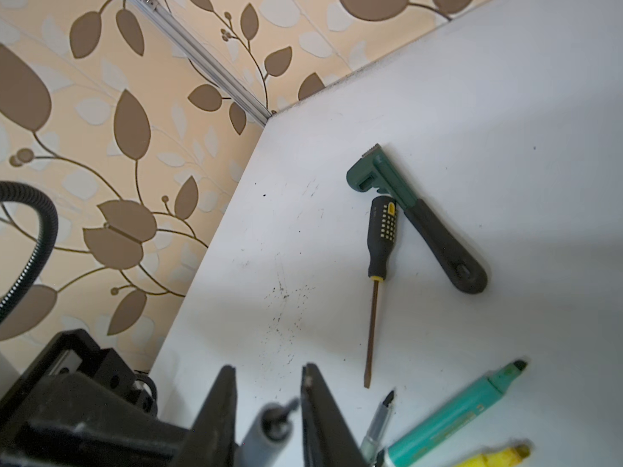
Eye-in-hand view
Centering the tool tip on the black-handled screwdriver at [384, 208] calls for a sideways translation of 133 millimetres right.
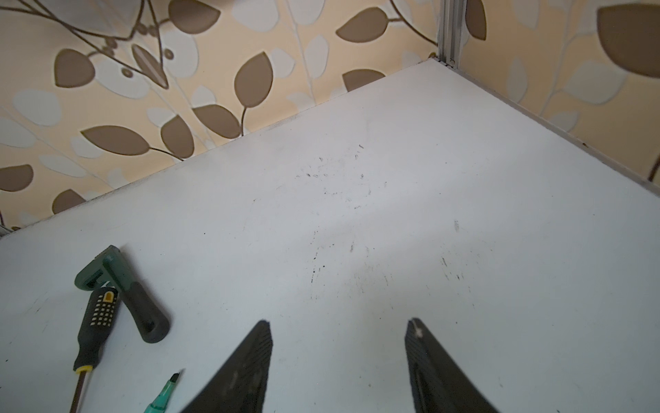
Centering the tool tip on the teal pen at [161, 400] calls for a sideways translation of 164 millimetres left.
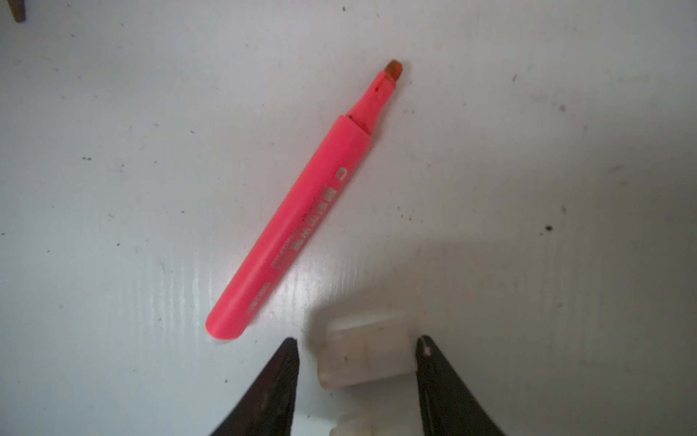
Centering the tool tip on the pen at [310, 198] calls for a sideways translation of 15 millimetres left.
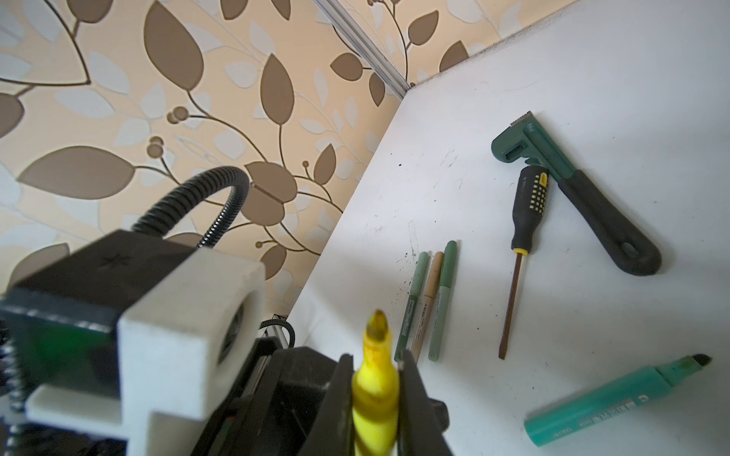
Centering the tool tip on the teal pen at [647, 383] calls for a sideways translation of 172 millimetres right.
